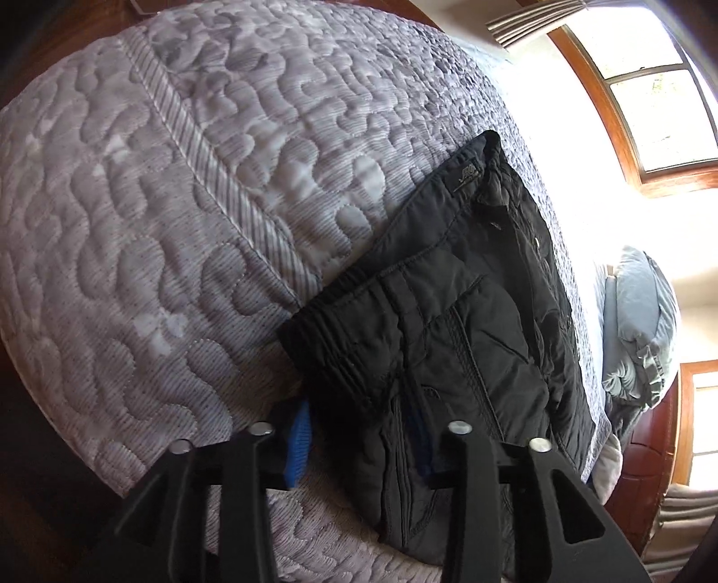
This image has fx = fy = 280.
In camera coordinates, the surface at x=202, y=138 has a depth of 10 cm.
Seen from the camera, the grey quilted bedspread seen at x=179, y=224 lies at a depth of 10 cm.
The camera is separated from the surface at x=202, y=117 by 10 cm.
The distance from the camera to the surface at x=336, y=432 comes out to 13 cm.
